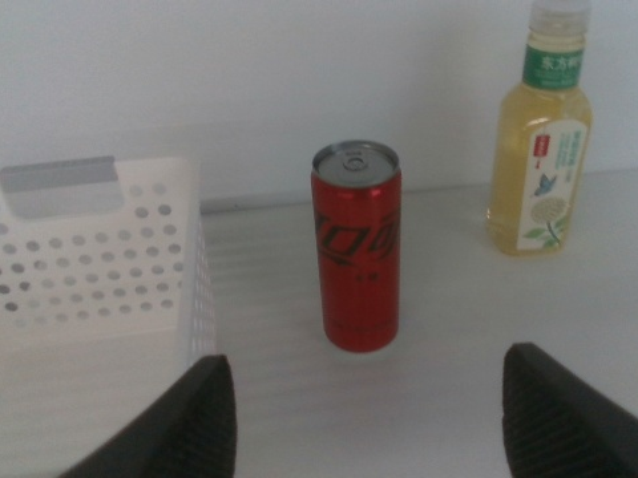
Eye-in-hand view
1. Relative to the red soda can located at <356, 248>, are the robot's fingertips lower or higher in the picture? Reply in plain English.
In the picture, the robot's fingertips appear lower than the red soda can located at <356, 248>.
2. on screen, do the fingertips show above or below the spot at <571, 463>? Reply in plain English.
The fingertips appear above the spot at <571, 463> in the image.
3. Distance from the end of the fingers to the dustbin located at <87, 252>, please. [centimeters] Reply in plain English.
Straight-line range from the fingertips to the dustbin located at <87, 252>: 34.5 cm.
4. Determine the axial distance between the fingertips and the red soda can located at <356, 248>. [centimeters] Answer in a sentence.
Measured along the approach axis, the fingertips are short of the red soda can located at <356, 248> by 23.3 cm.
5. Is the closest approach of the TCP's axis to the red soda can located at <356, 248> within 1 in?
no
